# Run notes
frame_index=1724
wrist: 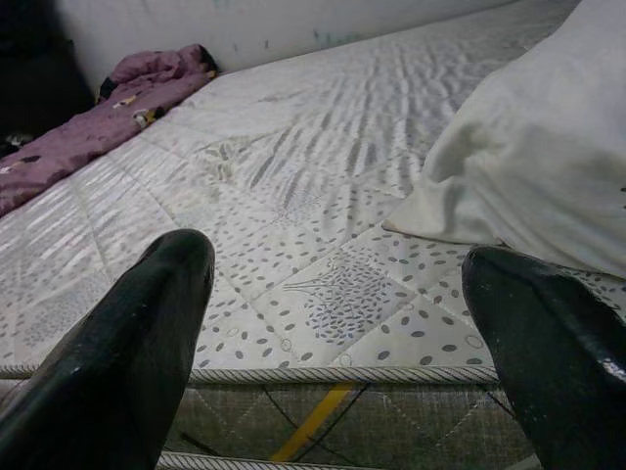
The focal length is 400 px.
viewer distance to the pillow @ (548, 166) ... 0.257 metres
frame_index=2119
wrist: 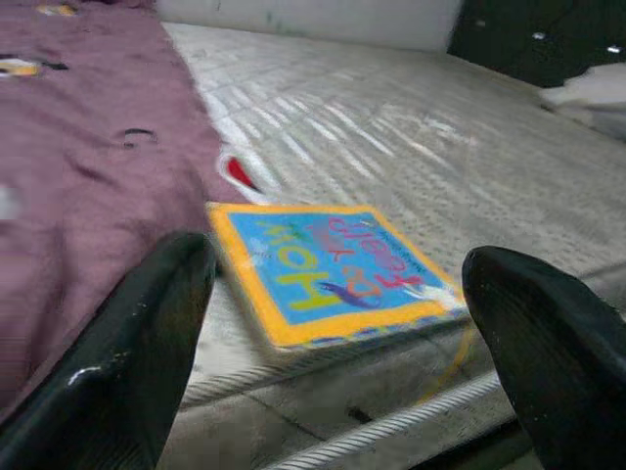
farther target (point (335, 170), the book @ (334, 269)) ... point (335, 170)
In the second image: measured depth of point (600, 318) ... 0.063 metres
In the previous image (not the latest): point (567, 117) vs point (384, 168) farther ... point (384, 168)
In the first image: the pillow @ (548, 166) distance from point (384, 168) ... 0.256 metres
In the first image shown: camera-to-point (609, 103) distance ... 0.228 metres
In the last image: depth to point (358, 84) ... 0.975 metres
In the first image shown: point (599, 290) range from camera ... 0.268 metres
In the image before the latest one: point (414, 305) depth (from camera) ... 0.297 metres
